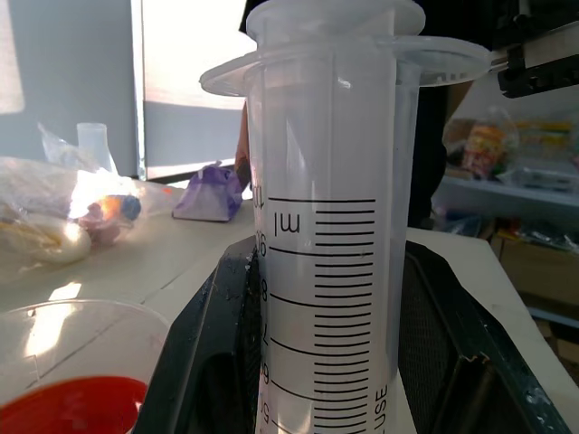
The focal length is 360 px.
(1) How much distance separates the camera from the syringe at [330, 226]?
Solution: 71 millimeters, roughly.
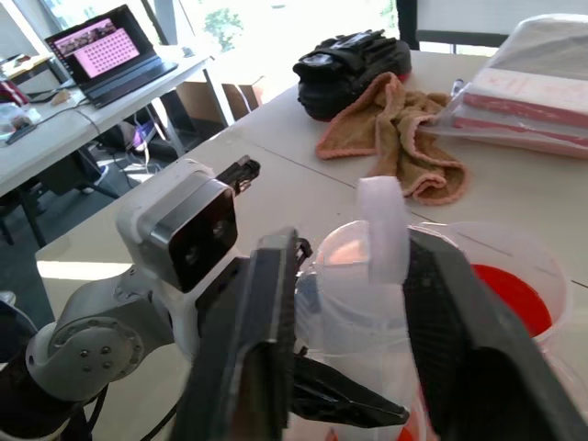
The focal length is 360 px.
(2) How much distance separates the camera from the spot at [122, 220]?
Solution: 152 millimeters, roughly.
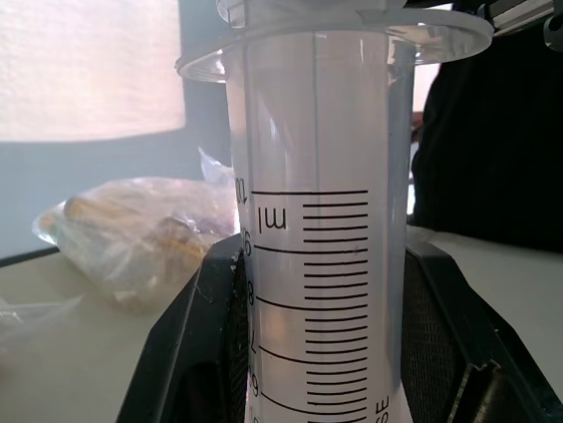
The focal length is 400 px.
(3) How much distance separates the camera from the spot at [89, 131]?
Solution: 744 millimeters, roughly.
